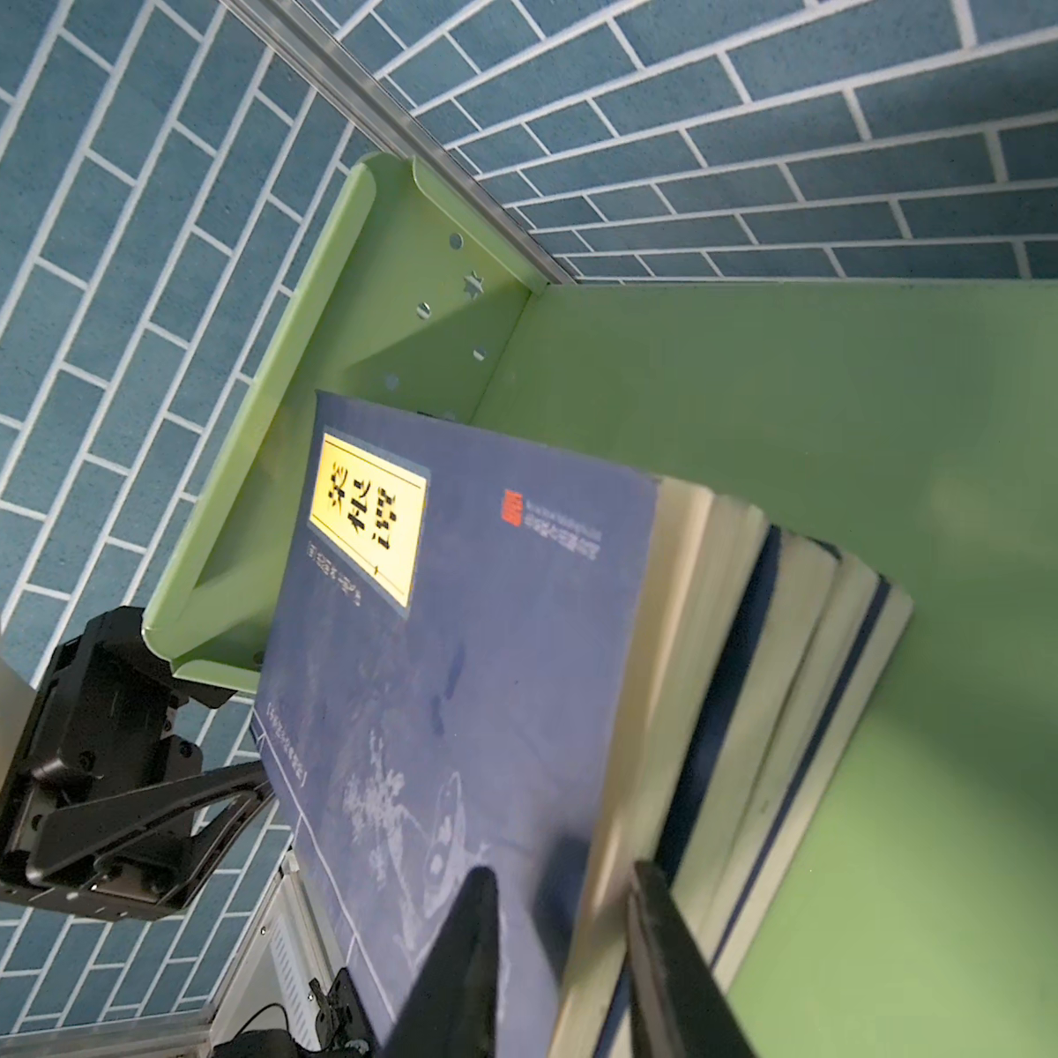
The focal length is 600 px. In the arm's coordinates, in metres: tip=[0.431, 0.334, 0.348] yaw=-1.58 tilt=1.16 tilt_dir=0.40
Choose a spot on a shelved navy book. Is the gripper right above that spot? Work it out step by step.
Shelved navy book: pixel (510, 707)
Spot straight below the gripper: (549, 895)
Error right in the image ≈ -0.006 m
Error up in the image ≈ 0.029 m
Image right, in the arm's axes = (cos(yaw), sin(yaw)) = (cos(-1.58), sin(-1.58)) = (-0.009, -1.000)
Image up, in the arm's axes = (-sin(yaw), cos(yaw)) = (1.000, -0.009)
Move = error right · image right + error up · image up = -0.006 · (-0.009, -1.000) + 0.029 · (1.000, -0.009) = (0.029, 0.006) m
New position = tip + move = (0.431, 0.334) + (0.029, 0.006) = (0.460, 0.340) m
Distance to move = √(0.029² + 0.006²) = 0.030 m
Lined up (within 0.02 m)? 0.030 ≥ 0.02, so no
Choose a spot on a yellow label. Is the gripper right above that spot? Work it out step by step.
Yellow label: pixel (369, 494)
Spot straight below the gripper: (549, 895)
Error right in the image ≈ -0.066 m
Error up in the image ≈ 0.101 m
Image right, in the arm's axes = (cos(yaw), sin(yaw)) = (cos(-1.58), sin(-1.58)) = (-0.009, -1.000)
Image up, in the arm's axes = (-sin(yaw), cos(yaw)) = (1.000, -0.009)
Move = error right · image right + error up · image up = -0.066 · (-0.009, -1.000) + 0.101 · (1.000, -0.009) = (0.102, 0.065) m
New position = tip + move = (0.431, 0.334) + (0.102, 0.065) = (0.533, 0.399) m
Distance to move = √(0.102² + 0.065²) = 0.121 m
Lined up (within 0.02 m)? 0.121 ≥ 0.02, so no
